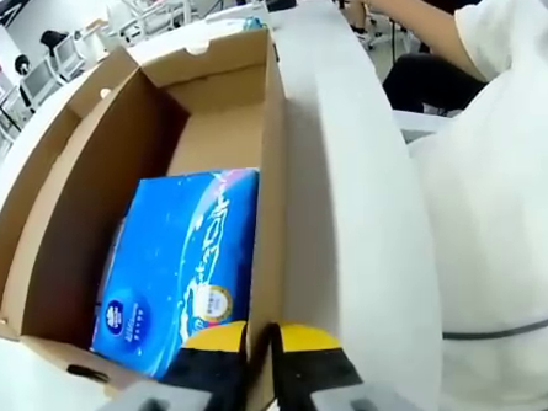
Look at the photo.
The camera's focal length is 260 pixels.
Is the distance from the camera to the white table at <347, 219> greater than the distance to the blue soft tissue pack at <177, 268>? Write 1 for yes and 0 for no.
1
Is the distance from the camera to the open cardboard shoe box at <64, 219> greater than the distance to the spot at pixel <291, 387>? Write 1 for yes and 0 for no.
1
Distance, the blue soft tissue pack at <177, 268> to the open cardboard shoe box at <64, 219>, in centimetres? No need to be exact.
approx 11 cm
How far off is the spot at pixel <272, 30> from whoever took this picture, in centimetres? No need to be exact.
About 44 cm.
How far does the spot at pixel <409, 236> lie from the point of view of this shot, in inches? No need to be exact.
Its depth is about 7 in.
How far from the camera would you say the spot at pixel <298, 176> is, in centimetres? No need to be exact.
Approximately 23 cm.
